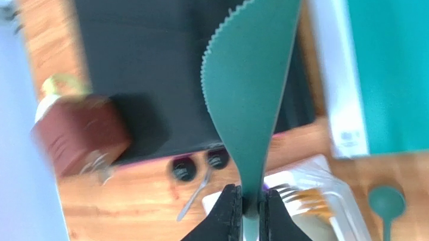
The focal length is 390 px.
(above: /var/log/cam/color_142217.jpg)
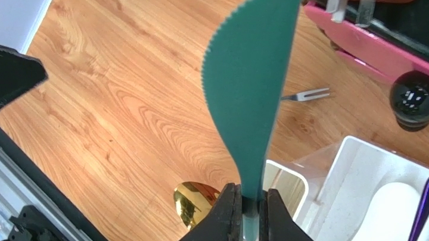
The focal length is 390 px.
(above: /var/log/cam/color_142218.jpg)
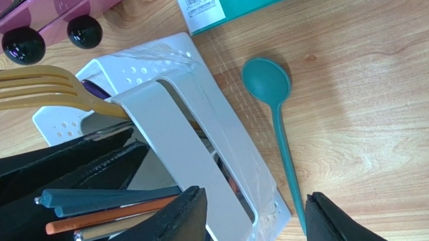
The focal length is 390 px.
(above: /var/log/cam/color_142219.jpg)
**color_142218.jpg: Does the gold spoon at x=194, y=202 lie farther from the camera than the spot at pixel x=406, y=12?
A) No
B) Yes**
B)

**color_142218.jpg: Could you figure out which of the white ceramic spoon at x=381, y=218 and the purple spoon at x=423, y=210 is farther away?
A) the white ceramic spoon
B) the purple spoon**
A)

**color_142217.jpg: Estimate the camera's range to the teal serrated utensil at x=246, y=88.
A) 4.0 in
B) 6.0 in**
A)

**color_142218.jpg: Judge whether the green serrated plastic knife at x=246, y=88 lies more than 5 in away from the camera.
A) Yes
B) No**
B)

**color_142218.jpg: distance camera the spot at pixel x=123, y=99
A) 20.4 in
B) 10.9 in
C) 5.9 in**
A)

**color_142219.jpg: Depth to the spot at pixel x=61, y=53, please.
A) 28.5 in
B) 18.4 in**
B)

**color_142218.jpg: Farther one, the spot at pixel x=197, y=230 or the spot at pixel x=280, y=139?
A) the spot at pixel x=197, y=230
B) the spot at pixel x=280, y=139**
B)

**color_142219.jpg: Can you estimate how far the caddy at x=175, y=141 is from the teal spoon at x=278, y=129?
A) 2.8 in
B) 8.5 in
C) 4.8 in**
C)

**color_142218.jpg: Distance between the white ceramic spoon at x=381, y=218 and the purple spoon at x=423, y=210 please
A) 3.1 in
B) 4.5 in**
A)

